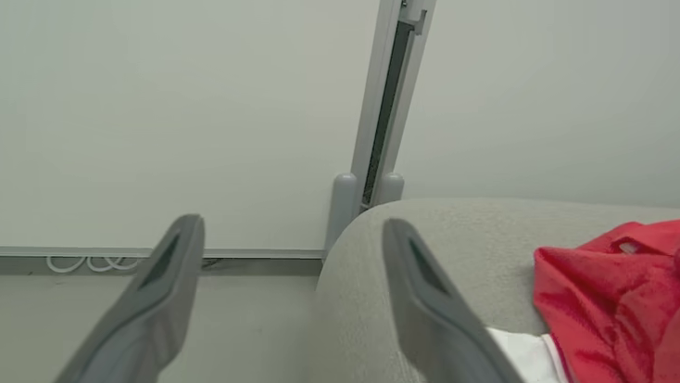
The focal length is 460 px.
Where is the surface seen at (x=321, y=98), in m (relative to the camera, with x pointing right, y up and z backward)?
(-0.029, 0.137, -0.674)

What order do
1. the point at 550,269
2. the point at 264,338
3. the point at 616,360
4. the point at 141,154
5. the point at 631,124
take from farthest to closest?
the point at 631,124 → the point at 264,338 → the point at 141,154 → the point at 550,269 → the point at 616,360

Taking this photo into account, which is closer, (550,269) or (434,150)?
(550,269)

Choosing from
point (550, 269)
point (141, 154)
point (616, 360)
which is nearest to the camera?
point (616, 360)

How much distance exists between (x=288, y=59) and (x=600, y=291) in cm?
47.8

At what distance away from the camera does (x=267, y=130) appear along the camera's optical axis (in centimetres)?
68.2

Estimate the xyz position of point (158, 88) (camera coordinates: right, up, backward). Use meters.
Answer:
(-0.255, 0.145, -0.618)

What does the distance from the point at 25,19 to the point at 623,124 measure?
2.991 ft

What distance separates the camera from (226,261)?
2.871 ft

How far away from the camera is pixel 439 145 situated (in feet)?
2.482

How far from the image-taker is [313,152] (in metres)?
0.715

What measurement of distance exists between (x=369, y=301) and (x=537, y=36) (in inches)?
20.09

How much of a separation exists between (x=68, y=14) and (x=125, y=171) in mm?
230

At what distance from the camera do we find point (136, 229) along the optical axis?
72.6cm

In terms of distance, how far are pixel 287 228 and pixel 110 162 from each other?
305 millimetres

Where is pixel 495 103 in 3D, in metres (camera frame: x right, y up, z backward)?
(0.239, 0.137, -0.732)

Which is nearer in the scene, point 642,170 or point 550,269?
point 550,269

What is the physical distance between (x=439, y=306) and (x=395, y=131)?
659mm

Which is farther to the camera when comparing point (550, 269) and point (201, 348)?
point (201, 348)

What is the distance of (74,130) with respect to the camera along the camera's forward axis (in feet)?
2.045

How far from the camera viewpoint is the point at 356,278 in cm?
41.5

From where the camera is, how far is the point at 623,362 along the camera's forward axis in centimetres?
26.4

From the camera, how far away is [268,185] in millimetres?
730
